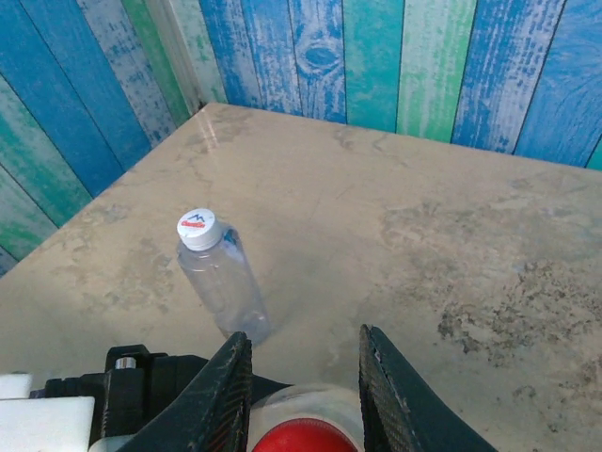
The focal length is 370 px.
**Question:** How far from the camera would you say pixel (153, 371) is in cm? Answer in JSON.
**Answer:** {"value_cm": 14.3}

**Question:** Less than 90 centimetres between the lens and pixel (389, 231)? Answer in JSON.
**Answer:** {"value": true}

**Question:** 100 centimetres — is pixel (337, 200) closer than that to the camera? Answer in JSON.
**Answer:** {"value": true}

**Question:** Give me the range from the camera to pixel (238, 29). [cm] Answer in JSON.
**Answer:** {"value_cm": 67.2}

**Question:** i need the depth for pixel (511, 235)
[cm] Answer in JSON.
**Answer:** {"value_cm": 45.6}

